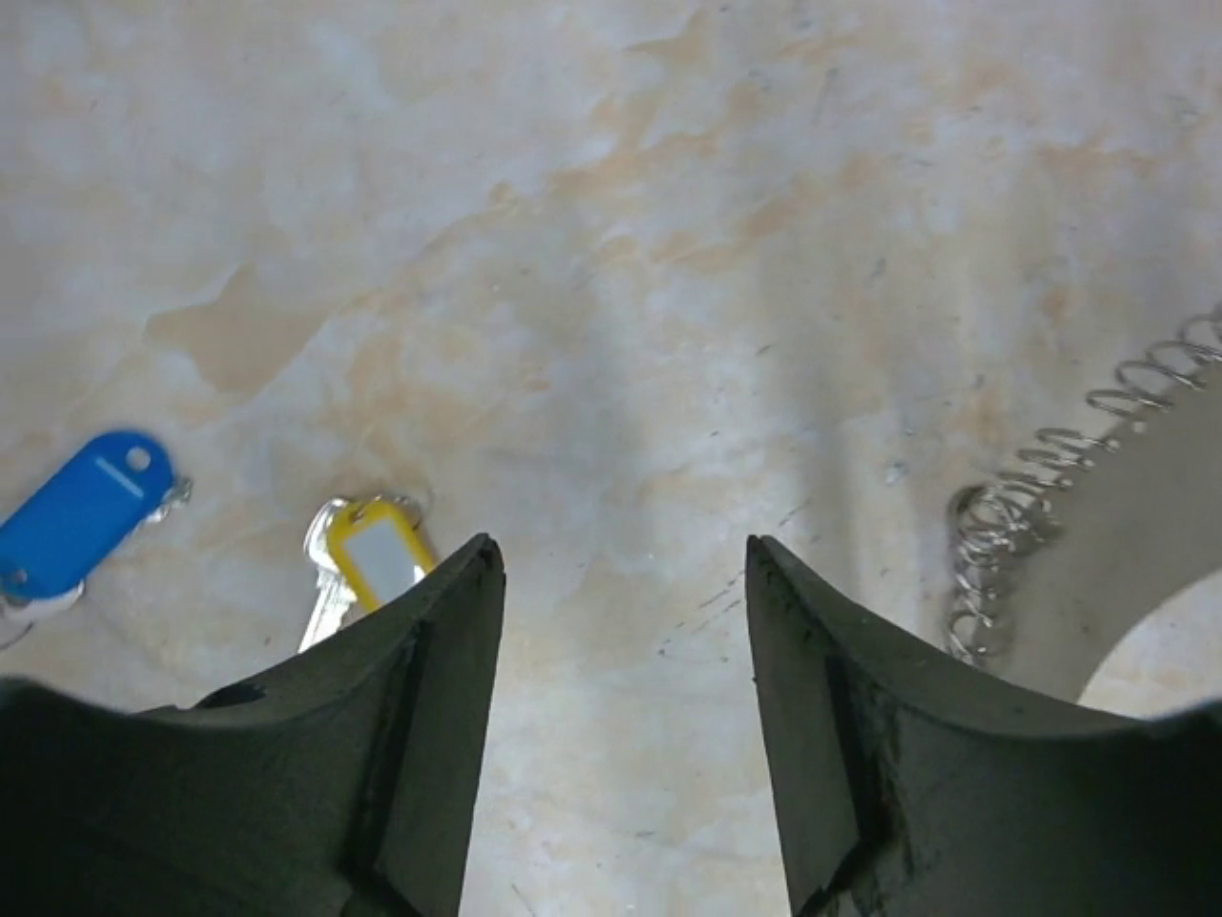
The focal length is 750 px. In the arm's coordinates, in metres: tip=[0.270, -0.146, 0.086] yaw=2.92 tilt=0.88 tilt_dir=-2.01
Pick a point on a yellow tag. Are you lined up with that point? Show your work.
Yellow tag: pixel (375, 545)
Going straight down, the gripper lands at: (566, 521)
Gap right in the picture ≈ -0.053 m
Gap up in the picture ≈ -0.005 m
Picture right, in the arm's axes = (cos(yaw), sin(yaw)) = (cos(2.92), sin(2.92)) = (-0.976, 0.220)
Picture up, in the arm's axes = (-sin(yaw), cos(yaw)) = (-0.220, -0.976)
Move = gap right × picture right + gap up × picture up = -0.053 × (-0.976, 0.220) + (-0.005) × (-0.220, -0.976) = (0.053, -0.007) m
Target = tip + move = (0.270, -0.146) + (0.053, -0.007) = (0.323, -0.153) m
Distance to move = √(0.053² + (-0.007)²) = 0.053 m
Lined up (within 0.02 m)? 0.053 ≥ 0.02, so no
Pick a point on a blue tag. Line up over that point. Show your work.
Blue tag: pixel (107, 488)
Going straight down, the gripper lands at: (566, 521)
Gap right in the picture ≈ -0.117 m
Gap up in the picture ≈ 0.011 m
Picture right, in the arm's axes = (cos(yaw), sin(yaw)) = (cos(2.92), sin(2.92)) = (-0.976, 0.220)
Picture up, in the arm's axes = (-sin(yaw), cos(yaw)) = (-0.220, -0.976)
Move = gap right × picture right + gap up × picture up = -0.117 × (-0.976, 0.220) + 0.011 × (-0.220, -0.976) = (0.112, -0.036) m
Target = tip + move = (0.270, -0.146) + (0.112, -0.036) = (0.382, -0.182) m
Distance to move = √(0.112² + (-0.036)²) = 0.118 m
Lined up already (within 0.02 m)? 0.118 ≥ 0.02, so no
